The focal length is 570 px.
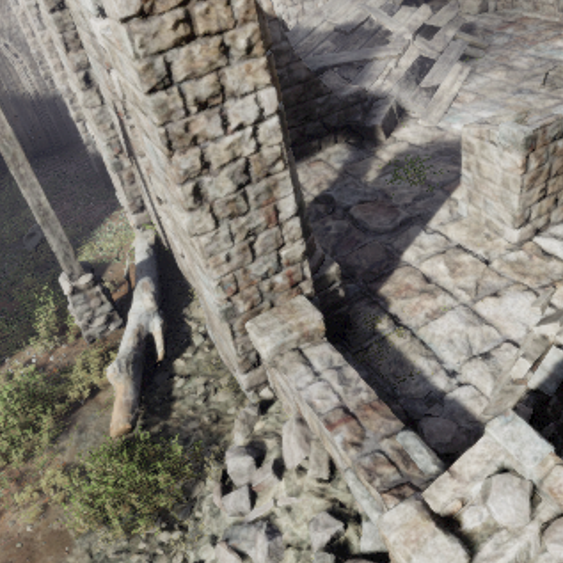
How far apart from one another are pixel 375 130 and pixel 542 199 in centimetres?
509

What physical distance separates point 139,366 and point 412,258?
4779 mm

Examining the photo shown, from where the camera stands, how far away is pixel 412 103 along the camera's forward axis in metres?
13.8

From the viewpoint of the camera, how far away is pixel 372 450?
19.4 feet

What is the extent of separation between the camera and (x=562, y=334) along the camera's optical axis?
719cm

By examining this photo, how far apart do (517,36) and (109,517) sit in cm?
1705

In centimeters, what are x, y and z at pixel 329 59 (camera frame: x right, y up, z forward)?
(129, 583, 1449)

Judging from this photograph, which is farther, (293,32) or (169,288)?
(293,32)

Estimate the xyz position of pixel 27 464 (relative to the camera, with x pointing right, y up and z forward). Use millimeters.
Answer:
(-3554, -2554, 8407)

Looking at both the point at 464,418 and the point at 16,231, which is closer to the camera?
the point at 464,418

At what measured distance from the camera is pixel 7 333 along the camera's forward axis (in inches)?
423

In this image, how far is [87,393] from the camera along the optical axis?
30.3ft

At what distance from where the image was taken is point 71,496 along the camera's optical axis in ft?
23.5

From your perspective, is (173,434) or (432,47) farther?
(432,47)

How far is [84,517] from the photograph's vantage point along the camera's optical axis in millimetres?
7063

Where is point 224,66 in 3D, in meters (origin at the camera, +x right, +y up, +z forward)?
(-0.55, 2.15, 5.58)

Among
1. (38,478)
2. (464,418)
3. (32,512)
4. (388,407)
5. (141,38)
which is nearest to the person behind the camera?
(141,38)

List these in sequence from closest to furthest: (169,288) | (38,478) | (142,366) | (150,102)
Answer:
(150,102), (38,478), (142,366), (169,288)

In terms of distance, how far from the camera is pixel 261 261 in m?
7.04

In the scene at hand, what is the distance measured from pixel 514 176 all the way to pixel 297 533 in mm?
5968

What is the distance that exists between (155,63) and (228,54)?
0.73 m

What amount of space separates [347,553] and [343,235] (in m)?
5.84

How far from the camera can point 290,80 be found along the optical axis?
39.8 feet
